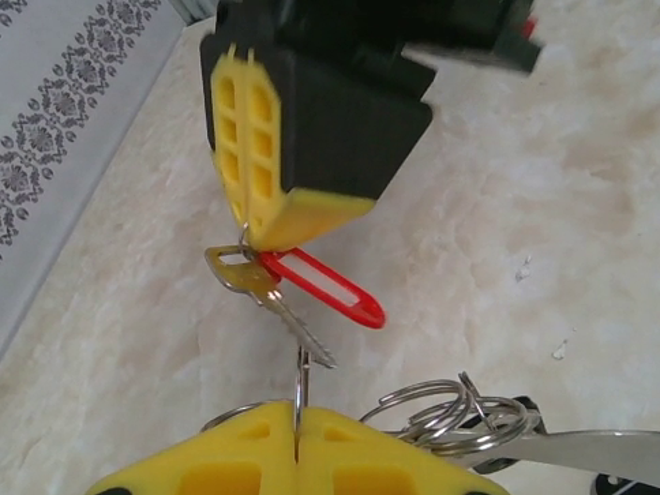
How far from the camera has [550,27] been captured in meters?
0.413

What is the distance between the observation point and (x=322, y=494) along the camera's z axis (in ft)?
0.213

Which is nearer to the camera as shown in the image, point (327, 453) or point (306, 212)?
point (327, 453)

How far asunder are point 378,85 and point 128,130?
0.591m

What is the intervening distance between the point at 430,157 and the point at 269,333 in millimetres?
172

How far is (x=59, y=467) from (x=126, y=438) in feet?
0.221

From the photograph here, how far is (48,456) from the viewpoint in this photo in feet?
1.341

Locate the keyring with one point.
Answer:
(300, 378)

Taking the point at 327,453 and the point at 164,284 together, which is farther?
the point at 164,284

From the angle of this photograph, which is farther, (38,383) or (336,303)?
(38,383)

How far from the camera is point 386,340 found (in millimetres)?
330

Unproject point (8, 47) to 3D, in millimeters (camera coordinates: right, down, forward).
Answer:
(-369, -230, 584)

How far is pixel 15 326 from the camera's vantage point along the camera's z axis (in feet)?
1.803

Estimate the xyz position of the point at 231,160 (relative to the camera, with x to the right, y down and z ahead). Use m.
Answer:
(-0.033, -0.029, 0.174)

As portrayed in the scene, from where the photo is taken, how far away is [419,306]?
0.332 m

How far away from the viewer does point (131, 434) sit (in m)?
0.382

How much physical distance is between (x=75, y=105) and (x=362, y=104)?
0.619 metres

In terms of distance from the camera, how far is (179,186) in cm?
53.8
